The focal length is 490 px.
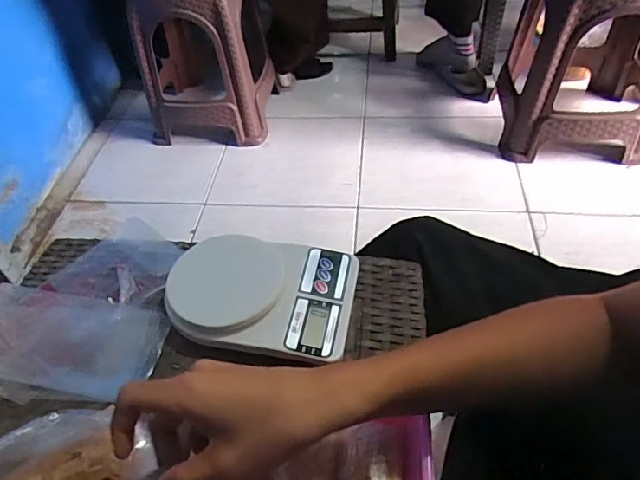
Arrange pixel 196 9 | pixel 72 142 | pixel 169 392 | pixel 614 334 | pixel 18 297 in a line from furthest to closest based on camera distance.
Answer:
pixel 72 142
pixel 196 9
pixel 18 297
pixel 614 334
pixel 169 392

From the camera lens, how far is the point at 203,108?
133.7cm

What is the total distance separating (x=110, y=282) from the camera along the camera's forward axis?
0.51 meters

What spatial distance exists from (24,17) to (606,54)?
5.068ft

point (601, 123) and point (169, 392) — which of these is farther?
point (601, 123)

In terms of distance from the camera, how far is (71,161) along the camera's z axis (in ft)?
4.59

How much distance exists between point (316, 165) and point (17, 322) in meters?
0.93

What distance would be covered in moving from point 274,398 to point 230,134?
1214mm

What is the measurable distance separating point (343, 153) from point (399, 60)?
0.52 metres

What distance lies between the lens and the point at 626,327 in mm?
337

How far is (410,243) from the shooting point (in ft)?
1.89

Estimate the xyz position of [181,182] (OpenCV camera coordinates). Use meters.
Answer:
(-0.375, -0.155, 1.296)

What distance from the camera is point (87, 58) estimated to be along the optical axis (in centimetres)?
143.3

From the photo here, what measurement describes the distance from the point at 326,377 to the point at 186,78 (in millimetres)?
1453

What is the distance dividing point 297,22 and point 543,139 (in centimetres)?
76.7

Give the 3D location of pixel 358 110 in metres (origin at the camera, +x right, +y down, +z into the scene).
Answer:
(0.111, -0.386, 1.480)

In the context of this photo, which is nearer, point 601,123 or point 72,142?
point 601,123

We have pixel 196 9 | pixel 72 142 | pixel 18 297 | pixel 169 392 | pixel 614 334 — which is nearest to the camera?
pixel 169 392

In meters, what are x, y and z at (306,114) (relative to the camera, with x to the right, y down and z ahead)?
(-0.045, -0.384, 1.514)

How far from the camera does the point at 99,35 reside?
151.8 centimetres

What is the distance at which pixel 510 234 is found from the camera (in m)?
1.17

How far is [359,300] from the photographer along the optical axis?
19.33 inches

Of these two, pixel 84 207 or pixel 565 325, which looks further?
pixel 84 207
